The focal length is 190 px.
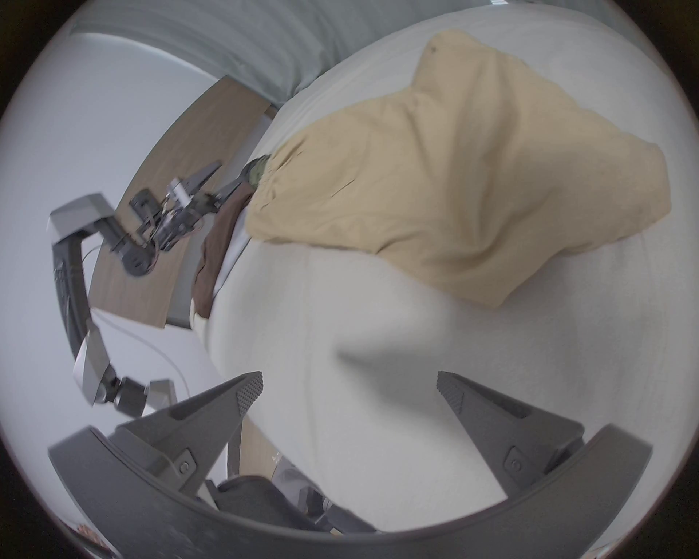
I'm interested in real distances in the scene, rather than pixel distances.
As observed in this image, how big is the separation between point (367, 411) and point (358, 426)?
0.015m

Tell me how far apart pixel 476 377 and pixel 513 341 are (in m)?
0.028

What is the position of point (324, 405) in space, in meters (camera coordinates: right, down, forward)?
(-0.020, 0.106, 0.142)

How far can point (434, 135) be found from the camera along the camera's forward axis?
14.4 centimetres

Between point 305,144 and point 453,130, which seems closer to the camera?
point 453,130

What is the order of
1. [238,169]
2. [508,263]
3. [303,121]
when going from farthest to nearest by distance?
[238,169] > [303,121] > [508,263]

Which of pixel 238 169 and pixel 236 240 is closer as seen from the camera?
pixel 236 240

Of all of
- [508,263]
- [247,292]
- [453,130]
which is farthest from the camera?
[247,292]

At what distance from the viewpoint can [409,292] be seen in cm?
12.8

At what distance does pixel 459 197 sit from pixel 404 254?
0.199 ft

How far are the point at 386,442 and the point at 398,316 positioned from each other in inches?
3.49

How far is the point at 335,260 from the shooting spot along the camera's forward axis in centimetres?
18.7

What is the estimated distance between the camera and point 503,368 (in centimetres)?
7.8

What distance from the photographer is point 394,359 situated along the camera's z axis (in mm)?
120

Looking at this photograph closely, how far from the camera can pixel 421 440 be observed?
0.090 meters

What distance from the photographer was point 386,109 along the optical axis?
0.157m

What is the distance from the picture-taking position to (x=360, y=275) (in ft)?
0.529

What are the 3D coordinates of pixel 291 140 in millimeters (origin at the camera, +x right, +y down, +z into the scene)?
(-100, -245, 277)

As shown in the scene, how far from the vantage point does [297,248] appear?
0.788ft

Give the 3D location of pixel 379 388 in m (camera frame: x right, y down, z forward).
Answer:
(0.021, 0.075, 0.120)

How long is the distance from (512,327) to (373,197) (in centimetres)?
15.9

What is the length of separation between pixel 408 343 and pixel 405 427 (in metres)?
0.055

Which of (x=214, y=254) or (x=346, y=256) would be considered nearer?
(x=346, y=256)
